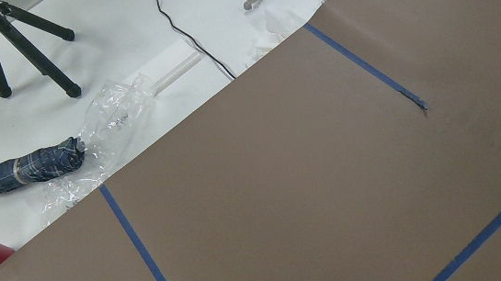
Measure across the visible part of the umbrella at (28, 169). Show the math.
Physical size ≈ 4.8 cm
Edge pixels: (23, 156), (33, 181)
Size in pixels = √((33 - 23)² + (181 - 156)²) = 27 px
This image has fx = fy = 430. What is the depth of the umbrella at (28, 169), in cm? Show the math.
Depth = focal length · physical size / size in pixels = 430 · 4.8 / 27 = 76.4 cm
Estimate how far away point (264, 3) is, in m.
0.89
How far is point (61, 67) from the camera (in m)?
0.93
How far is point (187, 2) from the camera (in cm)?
94.7
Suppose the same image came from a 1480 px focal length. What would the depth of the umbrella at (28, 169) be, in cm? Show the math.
Depth = focal length · physical size / size in pixels = 1480 · 4.8 / 27 = 263.1 cm
